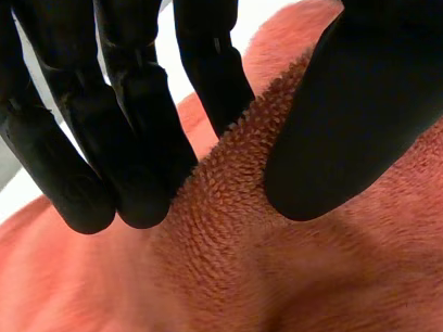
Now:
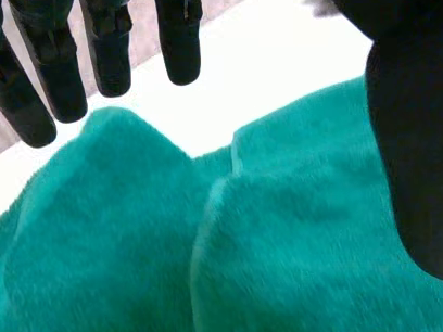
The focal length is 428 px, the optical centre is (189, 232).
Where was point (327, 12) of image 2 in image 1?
out of view
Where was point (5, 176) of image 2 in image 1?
out of view
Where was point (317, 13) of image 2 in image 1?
out of view
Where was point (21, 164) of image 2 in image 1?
out of view
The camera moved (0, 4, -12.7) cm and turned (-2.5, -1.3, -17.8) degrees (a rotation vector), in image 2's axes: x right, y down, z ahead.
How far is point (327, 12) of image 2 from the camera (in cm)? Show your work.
Same point in image 1: out of view, so can't triangulate
Estimated depth ≈ 56.5 cm
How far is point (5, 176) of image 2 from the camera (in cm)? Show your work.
Same point in image 1: out of view, so can't triangulate
Estimated depth ≈ 56.2 cm
